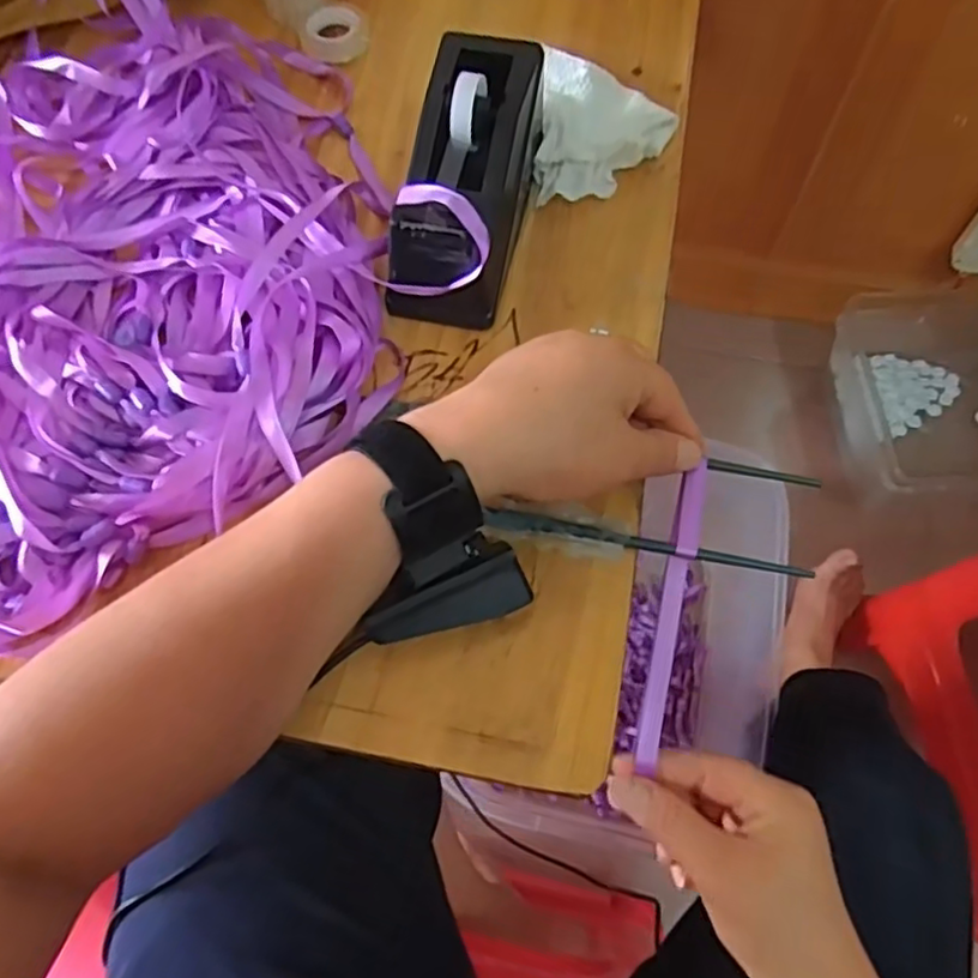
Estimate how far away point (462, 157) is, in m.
0.382
